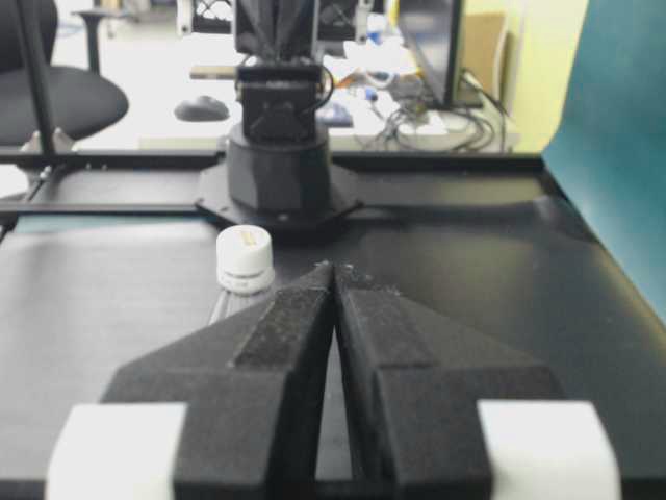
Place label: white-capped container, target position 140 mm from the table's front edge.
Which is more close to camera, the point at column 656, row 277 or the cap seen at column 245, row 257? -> It's the cap seen at column 245, row 257.
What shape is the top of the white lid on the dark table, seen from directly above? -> Round
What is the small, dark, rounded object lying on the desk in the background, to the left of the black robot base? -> A computer mouse
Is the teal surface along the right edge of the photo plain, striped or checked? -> Plain
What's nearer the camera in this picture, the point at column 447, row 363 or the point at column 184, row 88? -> That would be the point at column 447, row 363.
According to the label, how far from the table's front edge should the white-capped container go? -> It should go 140 mm from the table's front edge.
